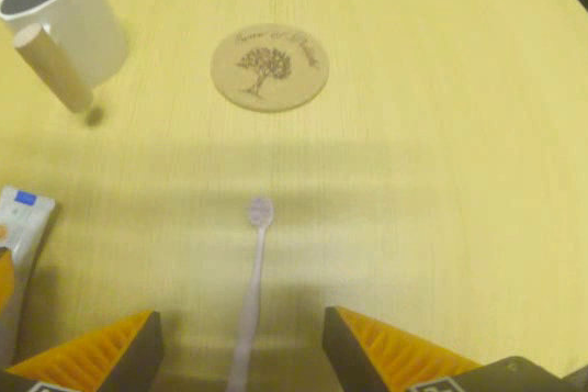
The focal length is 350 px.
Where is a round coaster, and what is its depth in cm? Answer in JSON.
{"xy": [269, 59], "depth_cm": 26.9}
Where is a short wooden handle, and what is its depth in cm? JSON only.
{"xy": [35, 45], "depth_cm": 16.3}
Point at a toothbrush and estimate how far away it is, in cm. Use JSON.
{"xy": [259, 213], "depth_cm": 21.3}
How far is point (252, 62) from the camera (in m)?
0.269
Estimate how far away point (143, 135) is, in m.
0.247
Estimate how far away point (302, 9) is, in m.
0.298
